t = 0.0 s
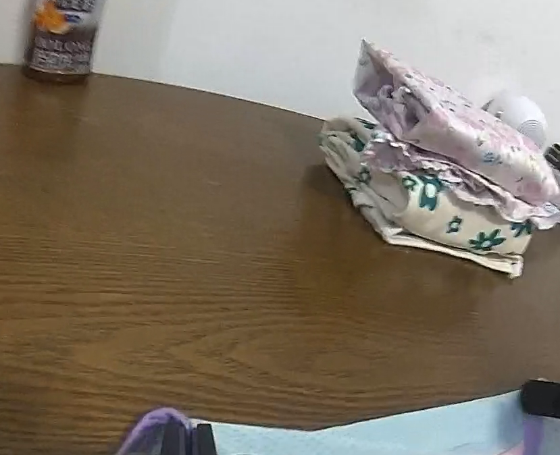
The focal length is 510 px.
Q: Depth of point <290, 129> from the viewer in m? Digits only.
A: 0.476
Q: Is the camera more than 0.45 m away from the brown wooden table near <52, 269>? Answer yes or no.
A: no
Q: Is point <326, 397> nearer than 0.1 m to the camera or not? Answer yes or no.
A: no
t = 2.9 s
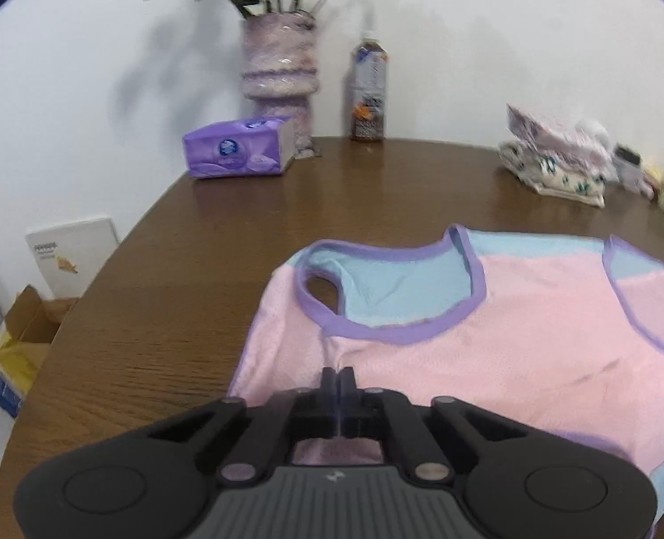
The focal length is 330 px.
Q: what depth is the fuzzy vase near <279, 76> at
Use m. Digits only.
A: 0.442
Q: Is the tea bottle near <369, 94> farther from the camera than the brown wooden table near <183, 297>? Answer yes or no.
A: yes
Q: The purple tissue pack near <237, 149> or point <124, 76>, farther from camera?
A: point <124, 76>
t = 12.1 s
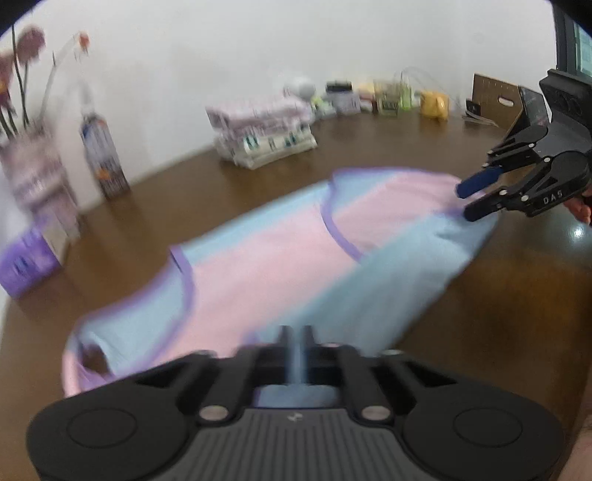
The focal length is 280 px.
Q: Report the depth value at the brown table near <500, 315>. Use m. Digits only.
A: 0.190
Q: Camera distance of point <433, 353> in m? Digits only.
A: 0.178
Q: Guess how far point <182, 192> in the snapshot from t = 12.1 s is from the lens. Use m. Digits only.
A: 0.424
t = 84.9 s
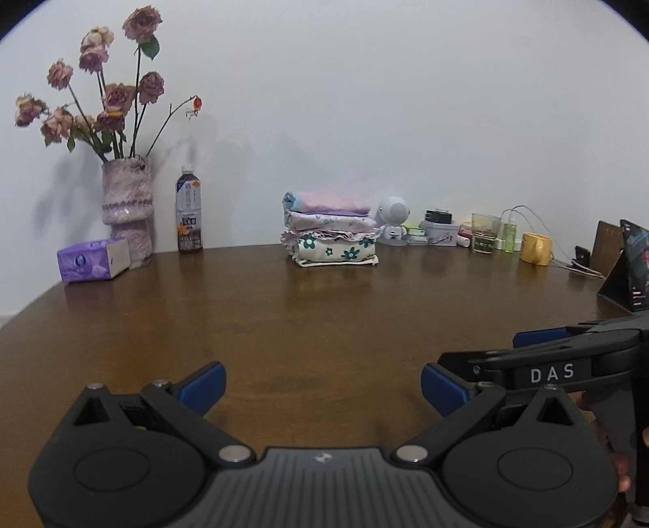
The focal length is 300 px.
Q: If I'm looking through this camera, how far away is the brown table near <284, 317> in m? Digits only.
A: 0.348
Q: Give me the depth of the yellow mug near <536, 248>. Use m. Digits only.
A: 0.643
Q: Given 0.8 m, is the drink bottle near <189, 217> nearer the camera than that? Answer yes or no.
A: yes
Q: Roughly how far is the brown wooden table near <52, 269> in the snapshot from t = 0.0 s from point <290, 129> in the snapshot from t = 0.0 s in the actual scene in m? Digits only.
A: 0.313
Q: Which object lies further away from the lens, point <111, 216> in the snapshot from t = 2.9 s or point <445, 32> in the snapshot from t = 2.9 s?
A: point <111, 216> in the snapshot from t = 2.9 s
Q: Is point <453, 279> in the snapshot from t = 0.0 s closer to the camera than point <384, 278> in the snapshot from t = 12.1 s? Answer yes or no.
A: no
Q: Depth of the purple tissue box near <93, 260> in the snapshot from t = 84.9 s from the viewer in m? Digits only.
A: 0.437
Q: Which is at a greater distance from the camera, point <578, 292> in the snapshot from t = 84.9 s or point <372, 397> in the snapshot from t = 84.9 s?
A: point <578, 292> in the snapshot from t = 84.9 s
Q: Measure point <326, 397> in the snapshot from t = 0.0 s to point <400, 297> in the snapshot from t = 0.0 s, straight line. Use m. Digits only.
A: 0.111
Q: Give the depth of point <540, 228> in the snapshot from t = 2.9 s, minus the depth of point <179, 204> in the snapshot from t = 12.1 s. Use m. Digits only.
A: -0.072
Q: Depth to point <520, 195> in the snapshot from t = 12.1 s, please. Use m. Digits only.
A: 0.182
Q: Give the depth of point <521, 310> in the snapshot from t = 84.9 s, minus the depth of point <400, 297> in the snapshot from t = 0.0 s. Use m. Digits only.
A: 0.080
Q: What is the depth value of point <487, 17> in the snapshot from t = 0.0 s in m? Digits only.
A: 0.540
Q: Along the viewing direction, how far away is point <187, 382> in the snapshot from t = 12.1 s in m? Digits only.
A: 0.071
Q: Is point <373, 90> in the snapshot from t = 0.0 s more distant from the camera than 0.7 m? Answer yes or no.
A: no
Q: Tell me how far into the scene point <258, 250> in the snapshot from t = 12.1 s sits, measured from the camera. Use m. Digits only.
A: 0.279
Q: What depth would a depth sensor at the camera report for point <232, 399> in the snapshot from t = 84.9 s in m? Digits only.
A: 0.210
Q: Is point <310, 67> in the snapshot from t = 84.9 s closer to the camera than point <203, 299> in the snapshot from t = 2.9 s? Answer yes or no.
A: no
